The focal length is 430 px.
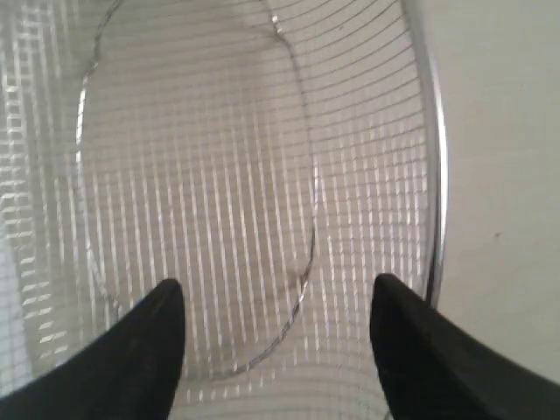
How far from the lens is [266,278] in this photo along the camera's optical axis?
23.7 cm

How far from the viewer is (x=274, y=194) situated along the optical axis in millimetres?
239

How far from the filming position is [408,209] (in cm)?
23.4

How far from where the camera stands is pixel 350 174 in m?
0.236

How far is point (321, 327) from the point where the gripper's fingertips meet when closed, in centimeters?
12.2

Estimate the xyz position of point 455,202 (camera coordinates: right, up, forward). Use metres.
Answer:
(0.095, -0.005, 0.233)

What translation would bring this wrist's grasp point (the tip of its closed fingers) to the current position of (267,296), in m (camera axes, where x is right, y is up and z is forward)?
(-0.008, -0.023, 0.116)

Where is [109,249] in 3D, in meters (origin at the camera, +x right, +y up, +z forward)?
(-0.094, -0.032, 0.242)

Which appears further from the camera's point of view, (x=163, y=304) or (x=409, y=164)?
(x=409, y=164)

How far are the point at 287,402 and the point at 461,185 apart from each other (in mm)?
149

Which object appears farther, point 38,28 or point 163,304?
point 38,28

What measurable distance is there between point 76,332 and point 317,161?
163 mm

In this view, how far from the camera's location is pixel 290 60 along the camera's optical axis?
0.242 m

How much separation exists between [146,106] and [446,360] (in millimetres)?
213

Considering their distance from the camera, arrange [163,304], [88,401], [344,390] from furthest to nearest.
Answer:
[344,390]
[163,304]
[88,401]

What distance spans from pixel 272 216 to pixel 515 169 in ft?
0.433

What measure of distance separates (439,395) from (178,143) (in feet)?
0.667

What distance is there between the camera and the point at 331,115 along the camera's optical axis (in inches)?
9.40

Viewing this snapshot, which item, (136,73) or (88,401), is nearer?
(88,401)

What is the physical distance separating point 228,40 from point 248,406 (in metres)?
0.202

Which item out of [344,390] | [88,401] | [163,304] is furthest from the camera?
[344,390]

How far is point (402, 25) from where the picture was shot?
23.9 cm

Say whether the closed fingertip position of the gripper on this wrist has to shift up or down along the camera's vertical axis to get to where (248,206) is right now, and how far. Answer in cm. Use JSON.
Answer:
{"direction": "up", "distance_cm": 2.6}

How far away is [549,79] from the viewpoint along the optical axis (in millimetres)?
232

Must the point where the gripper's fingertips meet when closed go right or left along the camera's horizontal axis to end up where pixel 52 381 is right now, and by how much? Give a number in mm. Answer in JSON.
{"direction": "left", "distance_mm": 38}

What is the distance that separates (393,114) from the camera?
0.777 ft

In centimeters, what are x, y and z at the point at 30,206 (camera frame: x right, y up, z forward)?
(-14.0, -0.8, 24.5)
